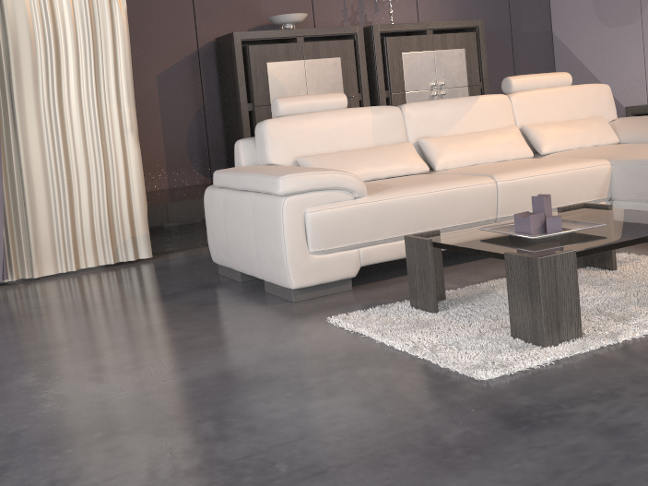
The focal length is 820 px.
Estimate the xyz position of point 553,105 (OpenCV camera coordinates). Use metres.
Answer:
(1.34, -0.80, 4.78)

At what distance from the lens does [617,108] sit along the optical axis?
23.1 feet

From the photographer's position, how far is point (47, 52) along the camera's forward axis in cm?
434

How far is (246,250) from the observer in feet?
12.0

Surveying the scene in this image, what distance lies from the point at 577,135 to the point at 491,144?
0.59 metres

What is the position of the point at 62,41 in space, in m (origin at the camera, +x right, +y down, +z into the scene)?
(-1.45, -1.11, 4.37)

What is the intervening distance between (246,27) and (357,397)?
440 centimetres

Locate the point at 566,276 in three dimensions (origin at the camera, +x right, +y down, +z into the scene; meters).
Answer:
(0.73, 0.10, 2.51)

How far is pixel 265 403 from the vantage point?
7.46 feet

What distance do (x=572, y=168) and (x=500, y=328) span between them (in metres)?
1.55

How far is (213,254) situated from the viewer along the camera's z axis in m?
4.08

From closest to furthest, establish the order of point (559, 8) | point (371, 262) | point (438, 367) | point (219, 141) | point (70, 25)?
point (438, 367) → point (371, 262) → point (70, 25) → point (219, 141) → point (559, 8)

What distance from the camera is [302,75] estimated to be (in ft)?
19.4

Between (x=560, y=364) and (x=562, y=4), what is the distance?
576 cm

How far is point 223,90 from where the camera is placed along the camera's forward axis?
595cm

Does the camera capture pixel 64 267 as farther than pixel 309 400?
Yes

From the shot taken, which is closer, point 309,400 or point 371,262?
point 309,400

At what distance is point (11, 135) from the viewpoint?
14.1 feet

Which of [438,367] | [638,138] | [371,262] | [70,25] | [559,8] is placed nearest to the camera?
[438,367]

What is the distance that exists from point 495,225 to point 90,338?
1.57 meters

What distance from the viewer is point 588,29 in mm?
7142

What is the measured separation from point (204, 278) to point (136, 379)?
1495mm

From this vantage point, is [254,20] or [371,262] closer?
[371,262]
